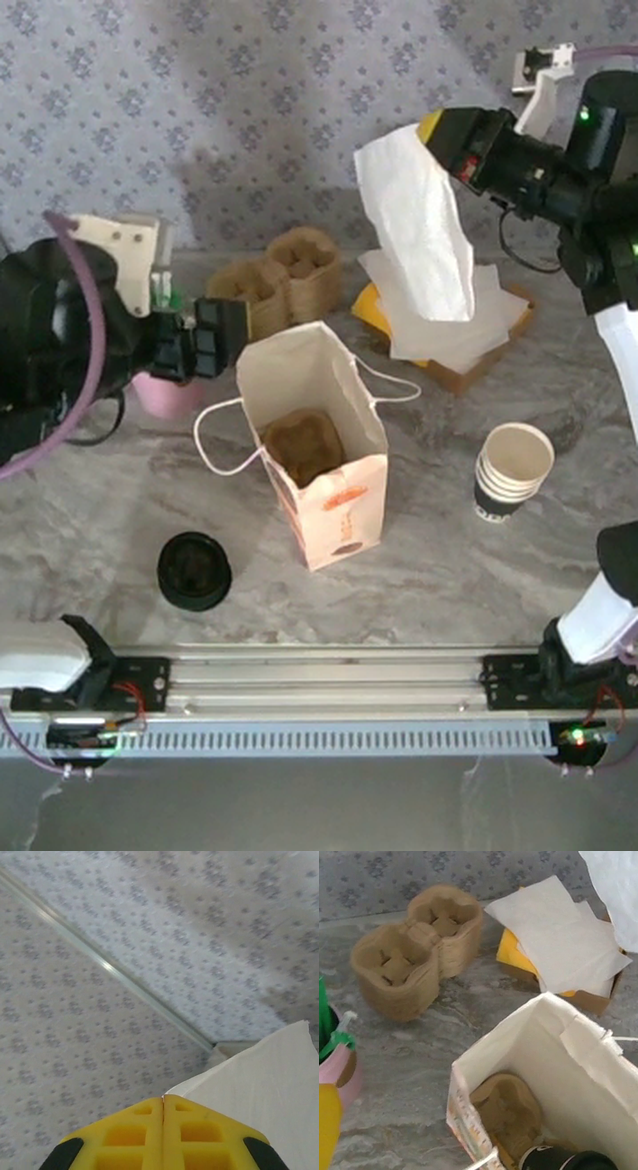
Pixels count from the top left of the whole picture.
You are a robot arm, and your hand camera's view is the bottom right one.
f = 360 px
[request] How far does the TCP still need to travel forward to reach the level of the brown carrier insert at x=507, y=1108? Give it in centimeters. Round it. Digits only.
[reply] 29
